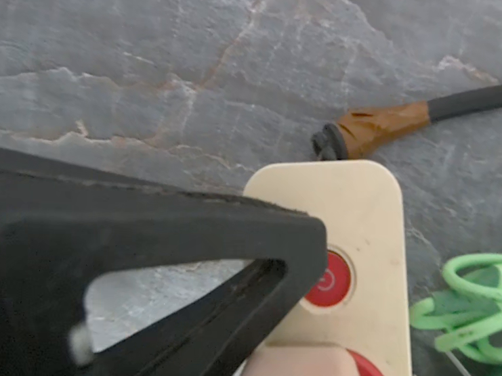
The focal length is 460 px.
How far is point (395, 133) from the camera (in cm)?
15.5
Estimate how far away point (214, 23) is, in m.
0.16
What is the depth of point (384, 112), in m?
0.16
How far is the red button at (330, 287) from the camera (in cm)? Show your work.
Actual size ≈ 1.4 cm
Opposite edges: (320, 307), (345, 259)
Size in the image = sqrt((345 - 320)^2 + (307 - 259)^2) = 54 px
Depth = focal length * actual size / size in the image = 460 * 1.4 / 54 = 11.9 cm
